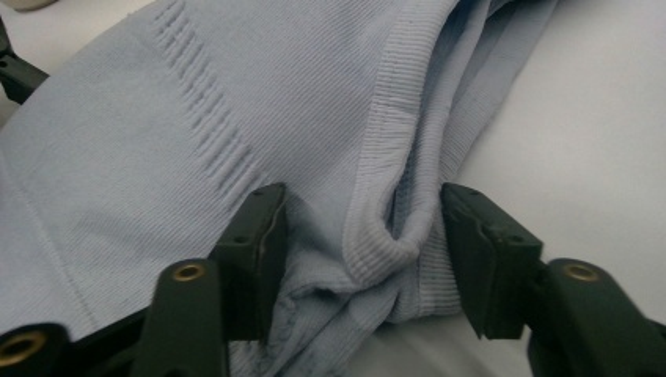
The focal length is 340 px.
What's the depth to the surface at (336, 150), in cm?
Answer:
The camera is 8.7 centimetres from the surface at (336, 150).
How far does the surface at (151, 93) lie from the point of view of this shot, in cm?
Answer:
10.0 centimetres.
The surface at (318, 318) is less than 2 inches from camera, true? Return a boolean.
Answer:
false
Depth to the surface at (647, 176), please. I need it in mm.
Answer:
The depth is 104 millimetres.
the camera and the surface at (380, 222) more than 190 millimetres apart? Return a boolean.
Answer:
false
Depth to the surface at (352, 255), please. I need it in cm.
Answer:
I'd estimate 7.7 centimetres.
